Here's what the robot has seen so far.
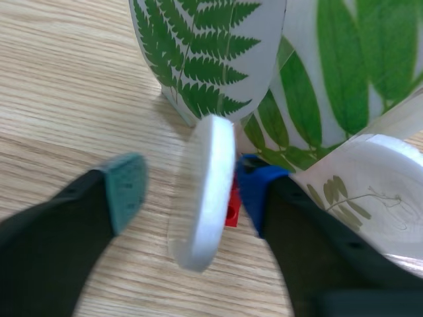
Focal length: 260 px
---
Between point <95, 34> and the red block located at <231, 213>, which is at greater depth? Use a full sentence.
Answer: As for point <95, 34> and the red block located at <231, 213>, the farther away is point <95, 34>.
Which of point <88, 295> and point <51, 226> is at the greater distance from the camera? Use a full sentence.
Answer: Between point <88, 295> and point <51, 226>, the greater distance from the camera belongs to point <88, 295>.
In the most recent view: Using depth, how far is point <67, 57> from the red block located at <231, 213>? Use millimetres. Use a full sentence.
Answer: Measured in 3D, the distance from point <67, 57> to the red block located at <231, 213> is 152 mm.
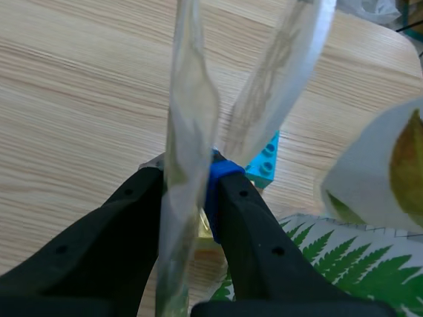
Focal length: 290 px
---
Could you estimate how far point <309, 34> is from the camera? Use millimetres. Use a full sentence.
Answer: From the viewpoint of this photo, point <309, 34> is 112 mm away.
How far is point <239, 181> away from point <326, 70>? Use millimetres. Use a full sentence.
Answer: Going straight from point <239, 181> to point <326, 70> covers 263 mm.
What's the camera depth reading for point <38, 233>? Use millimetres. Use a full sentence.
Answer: Point <38, 233> lies at roughly 190 mm from the camera.
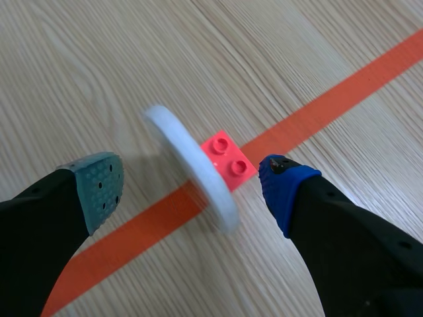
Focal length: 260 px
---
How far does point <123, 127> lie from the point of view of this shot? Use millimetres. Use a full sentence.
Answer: Relative to the camera, point <123, 127> sits at a depth of 168 mm.
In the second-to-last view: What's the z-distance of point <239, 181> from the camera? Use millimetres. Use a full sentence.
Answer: The distance from the camera to point <239, 181> is 103 mm.
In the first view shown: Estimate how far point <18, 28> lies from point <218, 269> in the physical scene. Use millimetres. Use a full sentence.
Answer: distance from point <218, 269> to point <18, 28> is roughly 209 mm
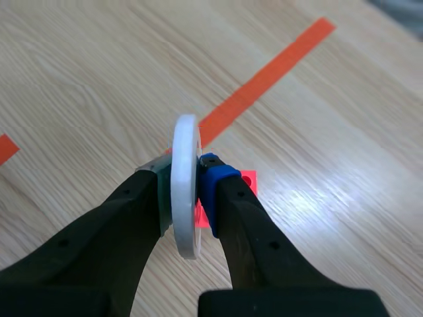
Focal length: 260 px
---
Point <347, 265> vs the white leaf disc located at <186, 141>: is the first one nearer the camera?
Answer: No.
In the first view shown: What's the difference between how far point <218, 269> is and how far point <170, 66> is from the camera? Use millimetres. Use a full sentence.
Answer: Along the optical axis, point <218, 269> is offset behind point <170, 66> by 41 mm.
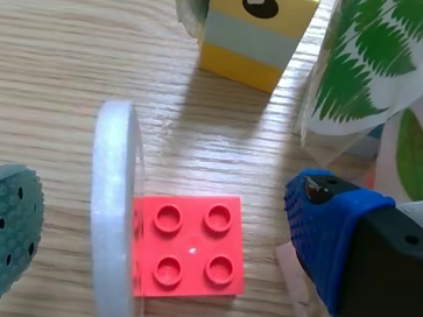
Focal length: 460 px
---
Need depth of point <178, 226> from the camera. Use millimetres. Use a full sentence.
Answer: The distance between the lens and point <178, 226> is 153 mm.
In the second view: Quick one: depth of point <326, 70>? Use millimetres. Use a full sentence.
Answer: Measured from the camera, point <326, 70> is 313 mm away.
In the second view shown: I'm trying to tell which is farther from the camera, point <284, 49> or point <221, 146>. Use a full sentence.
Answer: Comparing point <221, 146> and point <284, 49>, the more distant object is point <221, 146>.
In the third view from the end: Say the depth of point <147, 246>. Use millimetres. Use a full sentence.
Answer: The camera's distance to point <147, 246> comes out to 149 mm.
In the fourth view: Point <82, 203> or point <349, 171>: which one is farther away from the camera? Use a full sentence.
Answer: Seen from the camera, of point <82, 203> and point <349, 171> the further one is point <349, 171>.
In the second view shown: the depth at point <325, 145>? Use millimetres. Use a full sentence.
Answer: The depth of point <325, 145> is 267 mm.
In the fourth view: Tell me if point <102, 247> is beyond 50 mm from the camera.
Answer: Yes.
